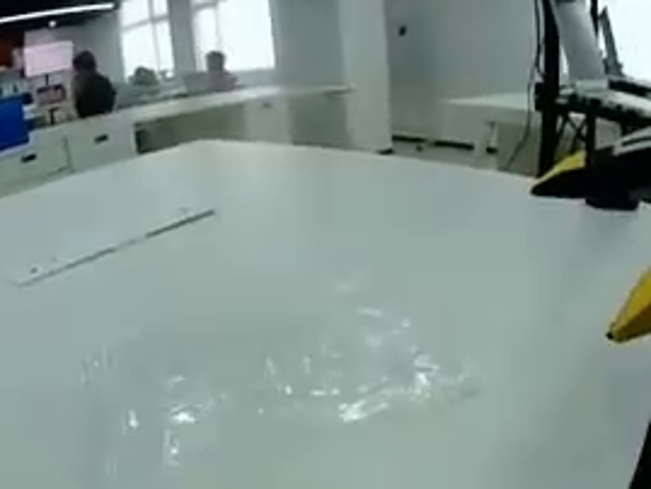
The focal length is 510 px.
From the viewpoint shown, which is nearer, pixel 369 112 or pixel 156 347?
pixel 156 347

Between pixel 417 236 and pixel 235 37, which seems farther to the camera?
pixel 235 37

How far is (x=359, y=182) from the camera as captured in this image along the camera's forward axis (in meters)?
0.873

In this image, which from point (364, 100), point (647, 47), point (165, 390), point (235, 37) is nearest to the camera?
point (165, 390)

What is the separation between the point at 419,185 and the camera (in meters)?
0.846

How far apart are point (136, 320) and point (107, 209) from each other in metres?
0.447

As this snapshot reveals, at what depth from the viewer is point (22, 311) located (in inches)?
18.55

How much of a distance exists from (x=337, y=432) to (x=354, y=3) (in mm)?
4823

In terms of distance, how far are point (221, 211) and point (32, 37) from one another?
6.681 meters

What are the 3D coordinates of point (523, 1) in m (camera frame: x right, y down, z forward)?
(1.938, -2.377, 4.311)

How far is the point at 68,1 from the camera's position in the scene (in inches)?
222.13

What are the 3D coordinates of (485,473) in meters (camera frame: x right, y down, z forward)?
(0.091, 0.122, 0.253)

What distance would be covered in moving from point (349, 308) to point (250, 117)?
120.08 inches

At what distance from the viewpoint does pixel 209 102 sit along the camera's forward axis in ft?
10.956

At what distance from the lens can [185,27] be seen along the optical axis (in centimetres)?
613.2

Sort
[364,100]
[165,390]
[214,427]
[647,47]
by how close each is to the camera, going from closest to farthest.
1. [214,427]
2. [165,390]
3. [647,47]
4. [364,100]

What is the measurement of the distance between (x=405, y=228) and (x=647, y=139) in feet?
1.161

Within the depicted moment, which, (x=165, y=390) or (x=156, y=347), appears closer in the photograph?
(x=165, y=390)

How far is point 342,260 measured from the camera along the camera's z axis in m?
0.548

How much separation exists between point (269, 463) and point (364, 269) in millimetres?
281

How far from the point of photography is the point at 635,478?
0.243 metres

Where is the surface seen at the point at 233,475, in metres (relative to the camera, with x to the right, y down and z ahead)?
(-0.049, 0.127, 0.259)

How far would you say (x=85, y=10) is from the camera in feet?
19.350
